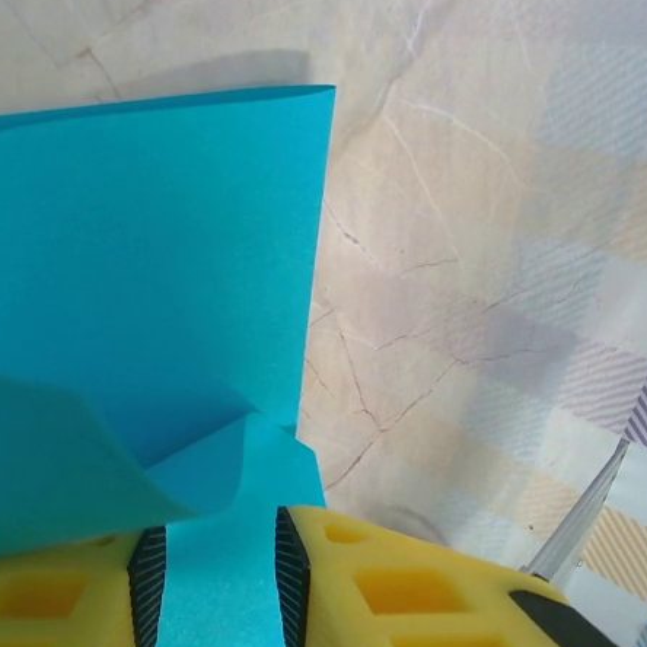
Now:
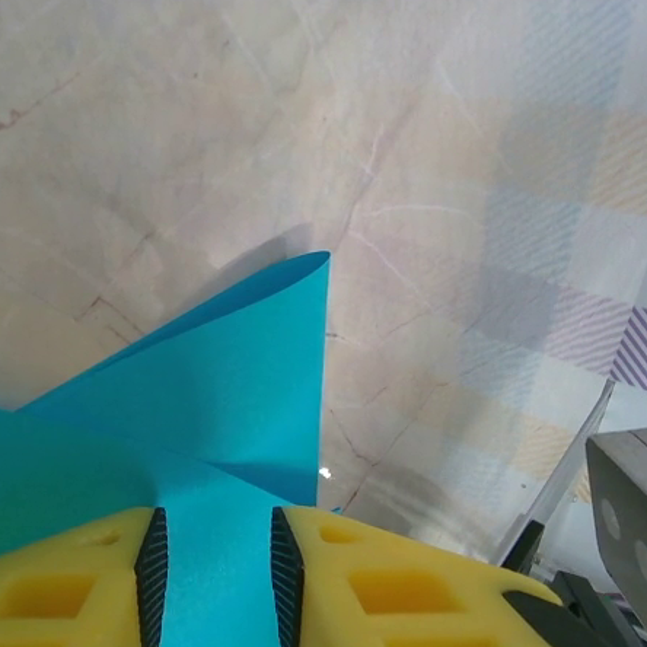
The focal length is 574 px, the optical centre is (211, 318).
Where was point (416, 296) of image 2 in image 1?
[445, 235]
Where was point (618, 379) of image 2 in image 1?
[633, 439]
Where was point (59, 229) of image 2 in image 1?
out of view
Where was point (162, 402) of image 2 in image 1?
[150, 225]
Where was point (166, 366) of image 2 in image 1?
[160, 177]
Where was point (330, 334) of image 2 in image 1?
[350, 234]
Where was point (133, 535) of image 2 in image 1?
moved
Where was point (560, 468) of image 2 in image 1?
[567, 521]
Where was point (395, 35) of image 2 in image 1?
out of view
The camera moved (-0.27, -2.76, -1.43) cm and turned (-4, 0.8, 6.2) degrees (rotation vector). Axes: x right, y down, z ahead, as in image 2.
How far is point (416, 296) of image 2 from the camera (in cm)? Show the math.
In image 1: (445, 235)
Lens distortion: small
With the camera's turn undone = (445, 235) rotated by (4, -0.8, -6.2) degrees = (426, 170)
Shift in y = 170 - 296 = -126 px
Pixels from centre = 170 - 318 = -148 px
Depth = (focal length * move down - pixels from centre * move ahead) / shift = (574 * (-2.76) - (-148) * (-1.43)) / (-126) = (-1584.24 - 211.64) / (-126) = -1795.88 / (-126) = 14.3 cm
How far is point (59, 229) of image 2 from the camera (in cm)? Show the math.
In image 1: out of view, so can't triangulate
Depth ~ 6.3 cm
